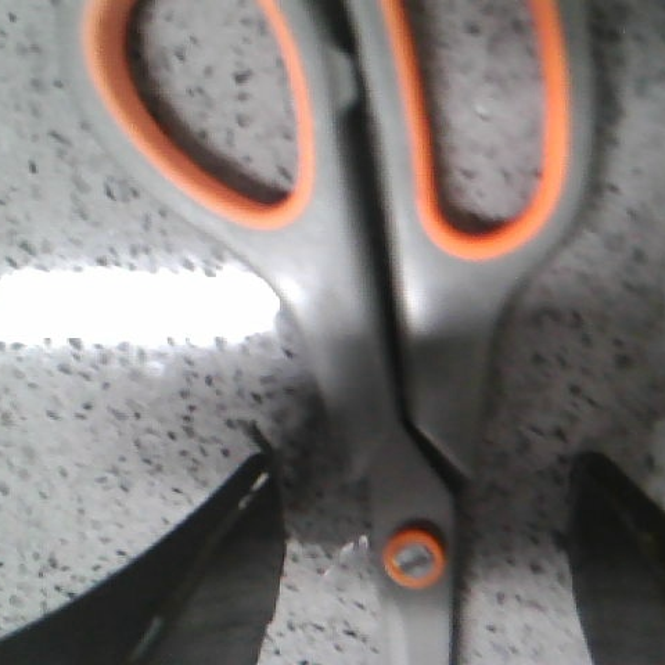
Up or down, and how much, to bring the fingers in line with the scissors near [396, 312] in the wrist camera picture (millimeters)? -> From the hand camera's perspective, the scissors near [396, 312] is offset from the gripper centerline by 32 mm up.
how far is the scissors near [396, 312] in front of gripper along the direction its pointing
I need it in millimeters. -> Along the gripper's pointing direction, the scissors near [396, 312] lies ahead of the fingertips by 8 mm.
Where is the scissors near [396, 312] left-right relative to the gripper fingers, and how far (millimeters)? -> The left/right displacement of the scissors near [396, 312] relative to the tool tip is 6 mm to the left.
